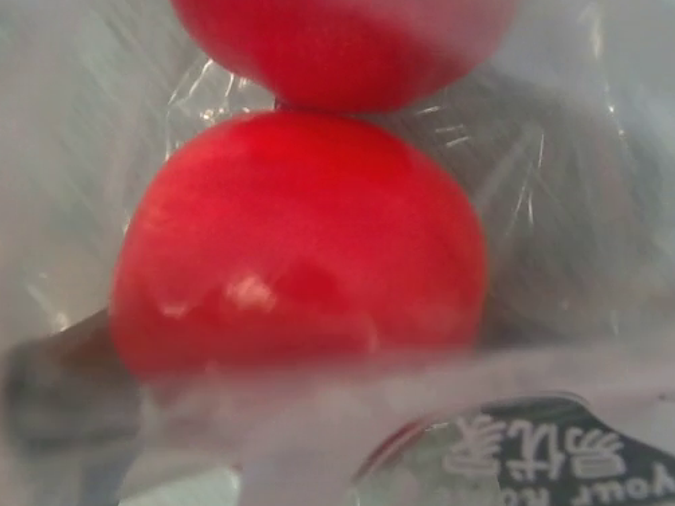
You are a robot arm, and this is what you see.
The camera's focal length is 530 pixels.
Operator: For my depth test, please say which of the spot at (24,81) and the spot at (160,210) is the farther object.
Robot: My answer is the spot at (24,81).
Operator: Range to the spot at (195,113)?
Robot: Approximately 0.158 m.
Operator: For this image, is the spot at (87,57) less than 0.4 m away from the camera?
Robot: Yes.
